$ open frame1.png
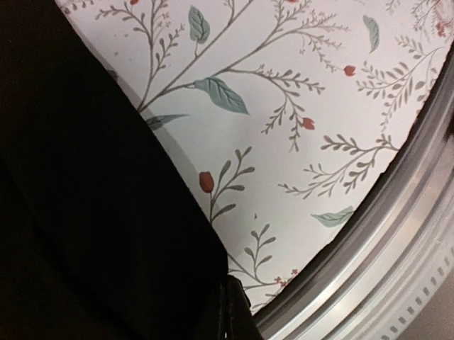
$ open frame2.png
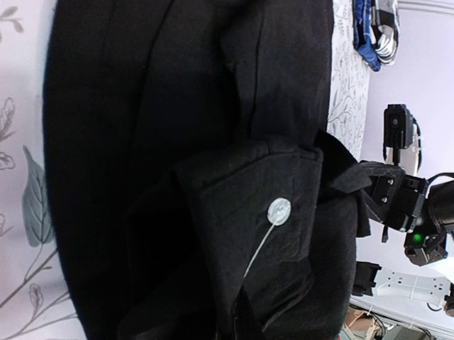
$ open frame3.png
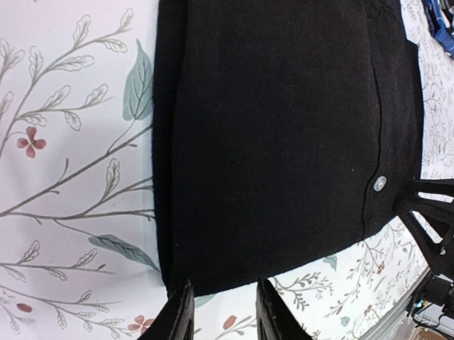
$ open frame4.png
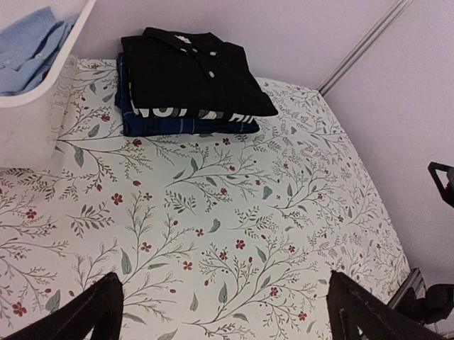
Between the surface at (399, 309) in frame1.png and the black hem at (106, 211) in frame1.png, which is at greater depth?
The more distant is the surface at (399, 309) in frame1.png.
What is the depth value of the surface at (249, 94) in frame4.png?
It's 425mm away.
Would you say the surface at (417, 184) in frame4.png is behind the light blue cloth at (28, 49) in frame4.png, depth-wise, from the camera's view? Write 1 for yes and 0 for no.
1
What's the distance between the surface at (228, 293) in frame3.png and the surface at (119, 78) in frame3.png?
~124mm
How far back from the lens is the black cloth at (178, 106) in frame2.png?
Somewhere near 94mm.
